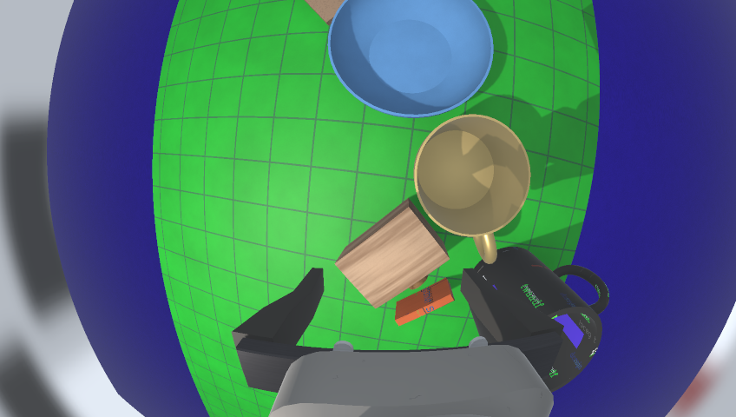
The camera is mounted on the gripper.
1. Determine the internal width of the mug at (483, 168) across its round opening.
About 78 mm.
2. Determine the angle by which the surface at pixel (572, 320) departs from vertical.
About 0 deg.
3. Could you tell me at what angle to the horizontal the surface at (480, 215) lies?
About 87 deg.
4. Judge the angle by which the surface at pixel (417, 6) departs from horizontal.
About 40 deg.
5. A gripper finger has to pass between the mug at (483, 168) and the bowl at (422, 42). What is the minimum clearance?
About 9 mm.
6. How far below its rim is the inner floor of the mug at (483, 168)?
About 68 mm.
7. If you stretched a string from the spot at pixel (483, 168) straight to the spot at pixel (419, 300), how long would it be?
About 138 mm.
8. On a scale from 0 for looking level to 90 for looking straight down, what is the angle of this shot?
About 76 deg.
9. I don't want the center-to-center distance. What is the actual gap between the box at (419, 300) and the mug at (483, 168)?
About 43 mm.
